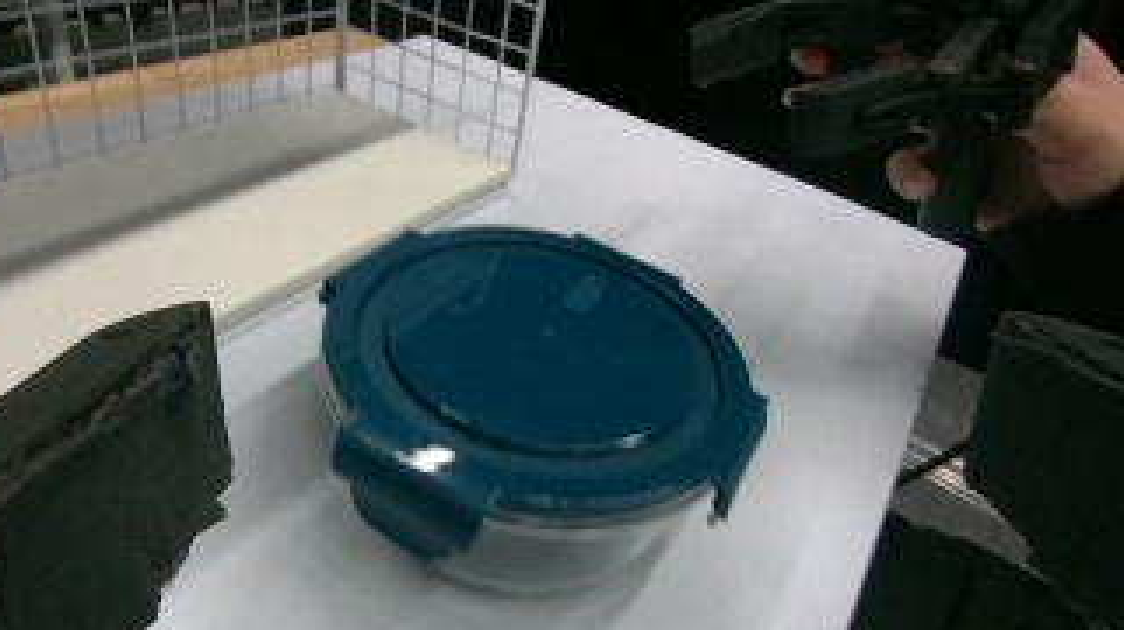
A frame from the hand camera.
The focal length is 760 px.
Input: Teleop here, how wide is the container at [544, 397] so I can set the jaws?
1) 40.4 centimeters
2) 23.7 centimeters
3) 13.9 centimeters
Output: 3)
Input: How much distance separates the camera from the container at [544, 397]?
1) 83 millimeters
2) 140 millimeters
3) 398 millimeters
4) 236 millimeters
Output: 4)
